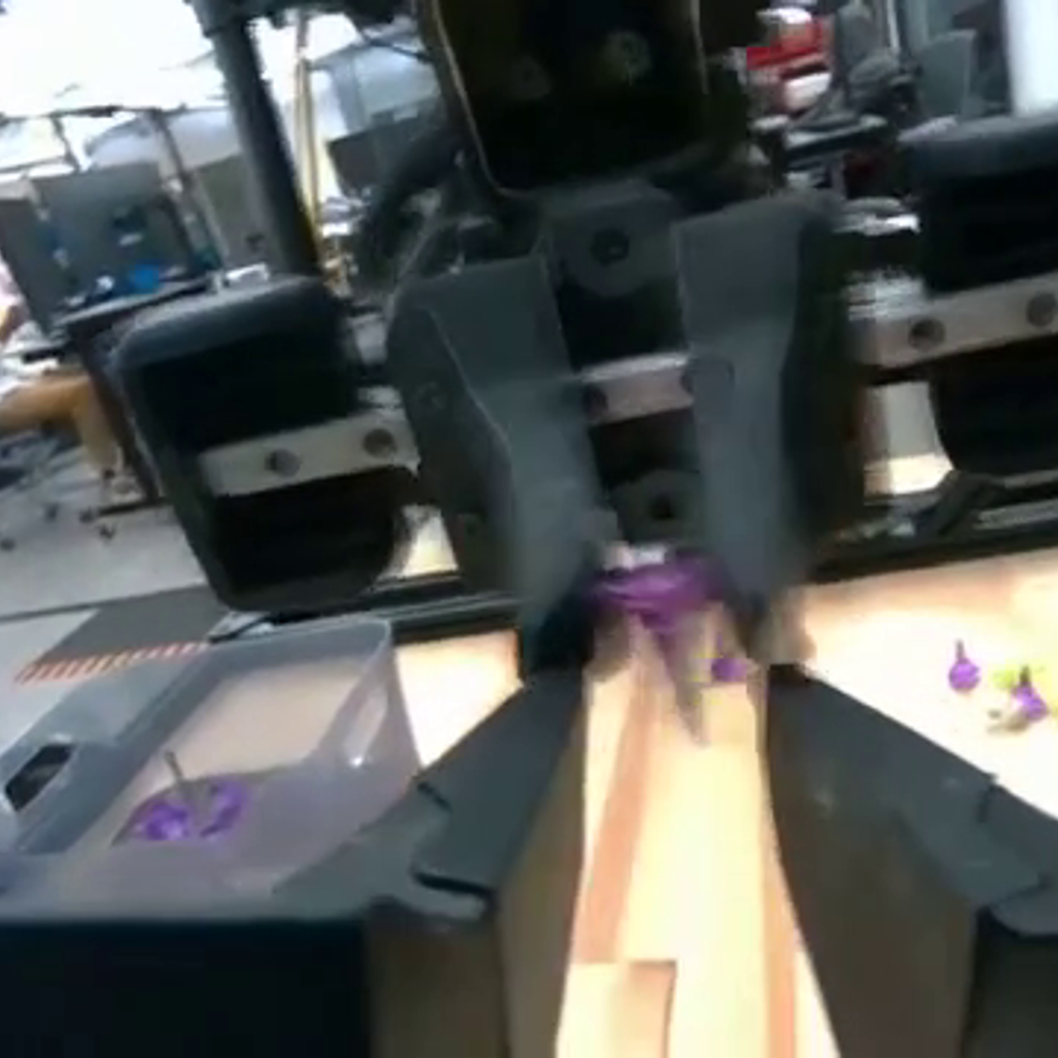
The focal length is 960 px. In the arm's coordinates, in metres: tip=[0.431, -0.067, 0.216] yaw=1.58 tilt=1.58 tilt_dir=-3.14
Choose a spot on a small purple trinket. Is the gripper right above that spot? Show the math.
Small purple trinket: at (965, 674)
Going straight down, the gripper lands at: (678, 703)
Error right in the image ~ 0.133 m
Error up in the image ~ 0.316 m
Image right, in the arm's axes = (cos(yaw), sin(yaw)) = (cos(1.58), sin(1.58)) = (-0.009, 1.000)
Image up, in the arm's axes = (-sin(yaw), cos(yaw)) = (-1.000, -0.009)
Move = error right * image right + error up * image up = 0.133 * (-0.009, 1.000) + 0.316 * (-1.000, -0.009) = (-0.317, 0.130) m
Target = tip + move = (0.431, -0.067) + (-0.317, 0.130) = (0.114, 0.063) m
Distance to move = sqrt((-0.317)**2 + 0.130**2) = 0.343 m
Lined up (within 0.02 m)? 0.343 >= 0.02, so no
